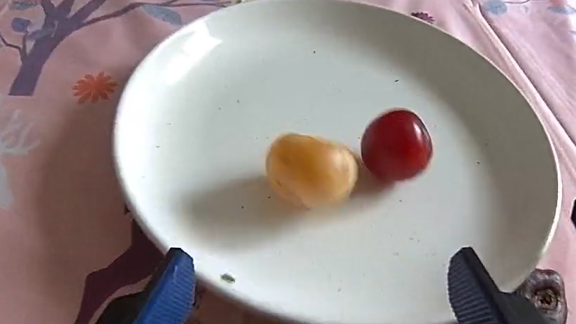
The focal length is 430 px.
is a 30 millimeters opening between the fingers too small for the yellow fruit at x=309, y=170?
yes

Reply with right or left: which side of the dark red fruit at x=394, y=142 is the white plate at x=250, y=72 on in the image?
left

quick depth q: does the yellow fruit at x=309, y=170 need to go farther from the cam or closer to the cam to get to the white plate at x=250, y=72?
farther

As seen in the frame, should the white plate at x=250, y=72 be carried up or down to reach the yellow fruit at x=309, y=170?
down

